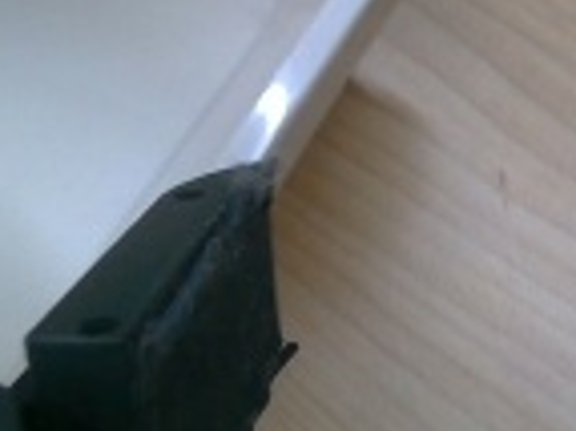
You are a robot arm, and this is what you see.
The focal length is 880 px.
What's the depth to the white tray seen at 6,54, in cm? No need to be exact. 22 cm
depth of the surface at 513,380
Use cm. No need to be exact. 18 cm
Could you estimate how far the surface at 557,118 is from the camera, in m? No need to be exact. 0.21 m
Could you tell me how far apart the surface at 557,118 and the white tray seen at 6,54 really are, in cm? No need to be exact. 13 cm
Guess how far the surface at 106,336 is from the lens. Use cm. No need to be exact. 7 cm
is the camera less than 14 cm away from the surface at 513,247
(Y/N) N
